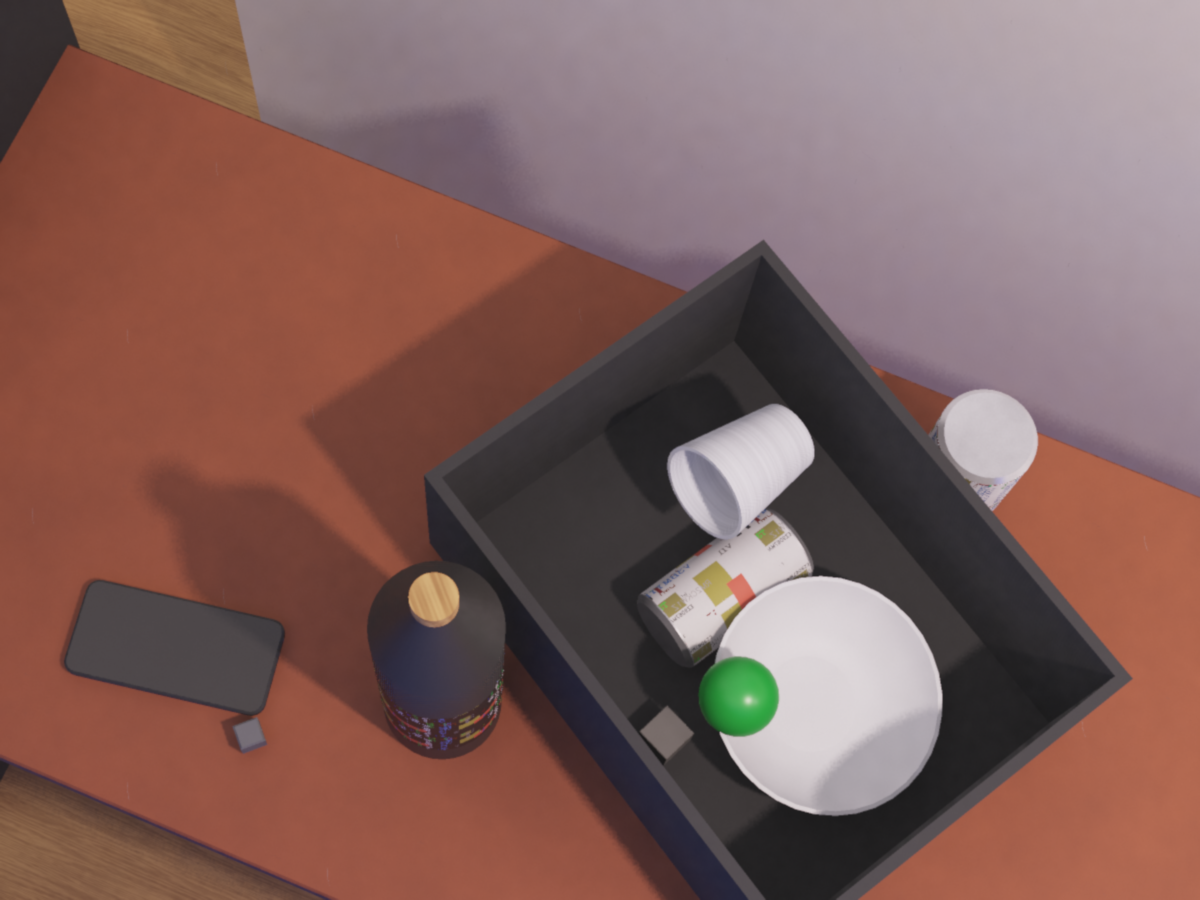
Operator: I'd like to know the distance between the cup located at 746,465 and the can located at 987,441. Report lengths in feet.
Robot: Approx. 0.6 ft
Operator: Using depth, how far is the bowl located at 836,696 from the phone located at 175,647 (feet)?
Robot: Approx. 1.6 ft
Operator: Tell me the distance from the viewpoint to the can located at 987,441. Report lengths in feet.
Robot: Approx. 4.9 ft
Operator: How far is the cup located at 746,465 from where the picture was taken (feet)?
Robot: Approx. 4.7 ft
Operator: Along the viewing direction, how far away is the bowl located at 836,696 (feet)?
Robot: Approx. 5.0 ft
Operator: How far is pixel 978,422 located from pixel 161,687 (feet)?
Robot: Approx. 2.1 ft
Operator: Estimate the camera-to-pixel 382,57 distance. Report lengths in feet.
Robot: Approx. 6.8 ft
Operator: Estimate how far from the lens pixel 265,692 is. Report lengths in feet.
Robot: Approx. 4.9 ft
